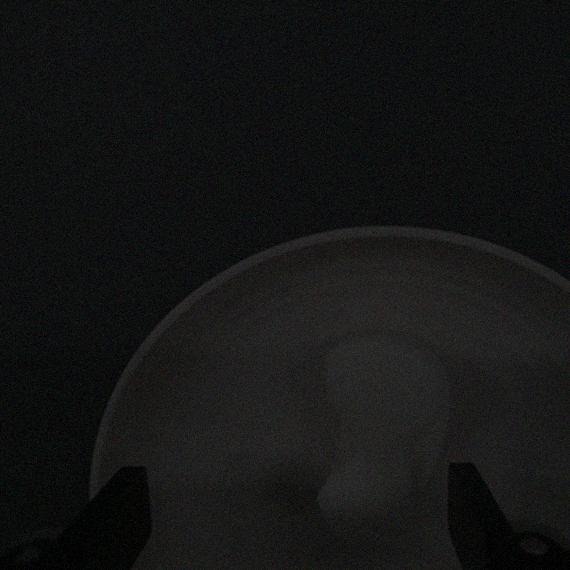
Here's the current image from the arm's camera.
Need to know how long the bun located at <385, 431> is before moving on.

7.5 cm.

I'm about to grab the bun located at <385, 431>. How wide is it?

3.7 cm.

